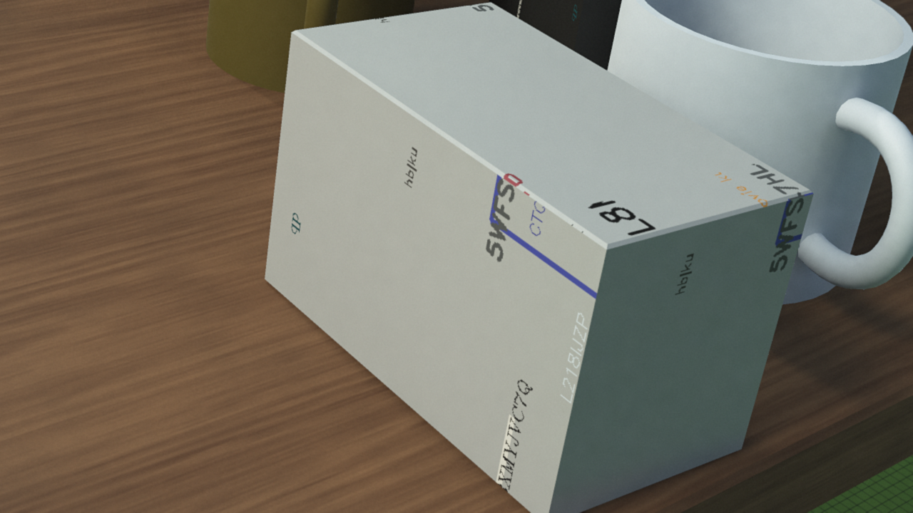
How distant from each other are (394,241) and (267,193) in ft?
0.365

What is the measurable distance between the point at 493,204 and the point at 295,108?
8.2cm

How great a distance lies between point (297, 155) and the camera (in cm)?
45.3

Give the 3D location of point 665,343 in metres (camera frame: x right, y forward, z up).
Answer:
(0.049, 0.395, -0.020)

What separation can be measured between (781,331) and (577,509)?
121mm

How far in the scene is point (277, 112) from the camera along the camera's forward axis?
57.9 centimetres

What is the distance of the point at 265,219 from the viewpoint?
0.512 meters

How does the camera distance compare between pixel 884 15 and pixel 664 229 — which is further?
pixel 884 15

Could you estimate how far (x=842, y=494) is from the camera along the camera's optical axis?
174.9 centimetres

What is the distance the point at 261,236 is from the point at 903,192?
0.185 meters

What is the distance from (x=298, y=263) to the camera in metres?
0.464

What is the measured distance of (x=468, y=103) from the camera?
41.8cm

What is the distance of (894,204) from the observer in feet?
1.534

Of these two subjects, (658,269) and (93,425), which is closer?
(658,269)

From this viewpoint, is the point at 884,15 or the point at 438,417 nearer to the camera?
the point at 438,417

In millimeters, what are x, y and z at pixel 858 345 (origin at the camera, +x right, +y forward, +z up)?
(118, 499, -26)

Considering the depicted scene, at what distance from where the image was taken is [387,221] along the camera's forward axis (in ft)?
1.398
